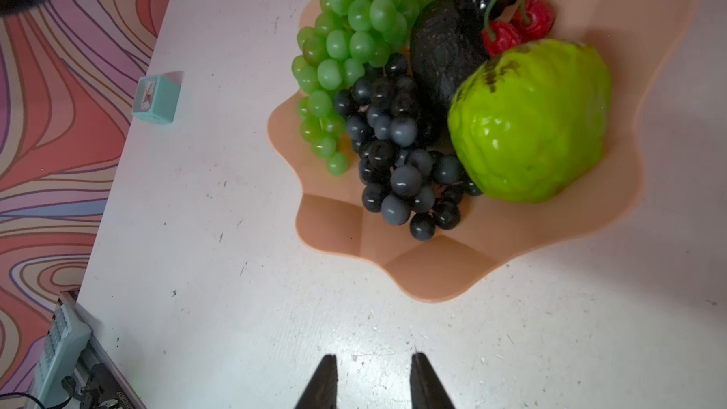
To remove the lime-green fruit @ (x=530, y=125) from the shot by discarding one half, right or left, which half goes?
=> Right
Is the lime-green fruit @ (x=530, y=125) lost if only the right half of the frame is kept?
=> No
